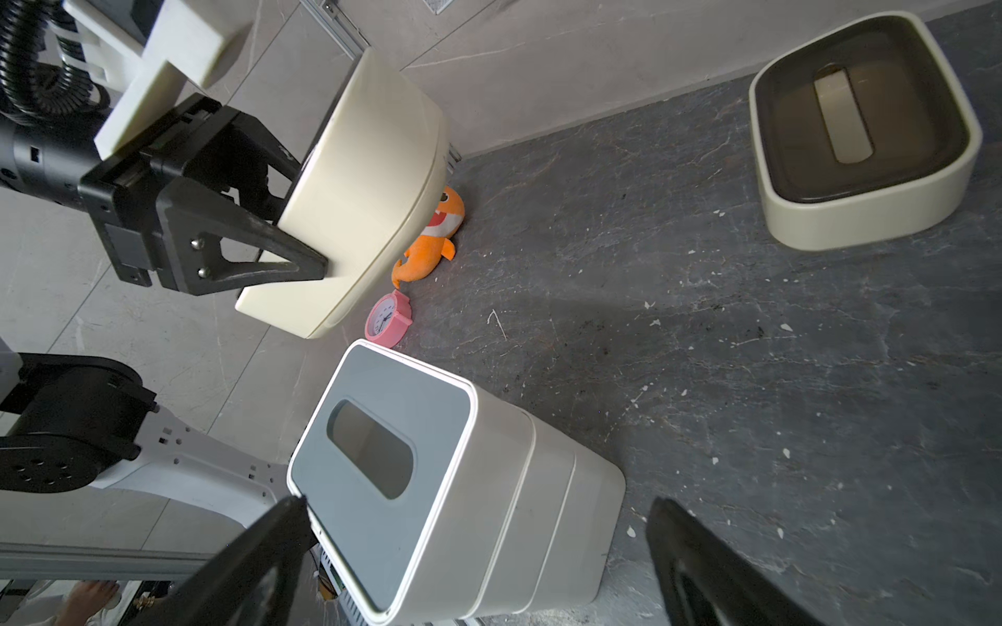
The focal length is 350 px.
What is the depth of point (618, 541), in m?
0.329
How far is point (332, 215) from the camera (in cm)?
19.7
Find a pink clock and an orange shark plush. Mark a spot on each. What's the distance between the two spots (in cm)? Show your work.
Pink clock: pixel (388, 322), depth: about 72.4 cm
Orange shark plush: pixel (433, 246), depth: about 72.0 cm
Offset across the image: about 17.3 cm
Depth offset = 72.4 - 72.0 = 0.4 cm
Total distance = sqrt(offset across the image^2 + depth offset^2) = sqrt(17.3^2 + 0.4^2) = 17.3 cm
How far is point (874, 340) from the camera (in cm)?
27.9
